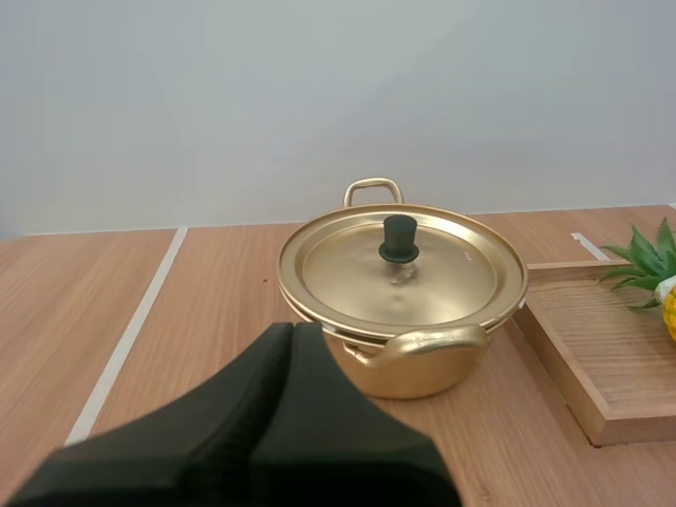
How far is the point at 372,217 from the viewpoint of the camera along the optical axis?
1.136 feet

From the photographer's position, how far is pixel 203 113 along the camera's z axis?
41.6cm

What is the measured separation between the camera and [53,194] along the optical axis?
17.64 inches

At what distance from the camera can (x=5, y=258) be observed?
0.431m

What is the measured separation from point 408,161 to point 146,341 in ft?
1.044

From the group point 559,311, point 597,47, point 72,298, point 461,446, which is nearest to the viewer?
point 461,446

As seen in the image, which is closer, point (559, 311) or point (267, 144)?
point (559, 311)

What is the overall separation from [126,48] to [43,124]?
120 millimetres

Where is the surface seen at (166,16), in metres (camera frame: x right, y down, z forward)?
(-0.162, -0.214, 0.368)

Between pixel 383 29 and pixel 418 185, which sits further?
pixel 418 185

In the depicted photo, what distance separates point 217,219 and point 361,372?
303 millimetres

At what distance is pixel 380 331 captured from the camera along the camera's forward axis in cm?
22.1

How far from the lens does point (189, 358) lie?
0.307 metres

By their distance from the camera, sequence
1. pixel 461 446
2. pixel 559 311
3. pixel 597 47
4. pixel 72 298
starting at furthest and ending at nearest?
pixel 597 47
pixel 72 298
pixel 559 311
pixel 461 446

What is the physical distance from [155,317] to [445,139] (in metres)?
0.342

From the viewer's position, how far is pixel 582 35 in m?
0.406

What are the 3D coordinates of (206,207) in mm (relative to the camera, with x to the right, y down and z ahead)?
(-160, -52, 471)

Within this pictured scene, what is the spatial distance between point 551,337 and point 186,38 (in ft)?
1.320

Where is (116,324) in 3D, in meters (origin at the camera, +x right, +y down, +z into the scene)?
(-0.190, 0.060, 0.339)

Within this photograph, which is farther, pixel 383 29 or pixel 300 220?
pixel 300 220

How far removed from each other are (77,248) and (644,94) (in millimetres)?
642

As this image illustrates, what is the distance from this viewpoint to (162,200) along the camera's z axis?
46.2cm

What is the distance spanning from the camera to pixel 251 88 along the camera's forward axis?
407mm
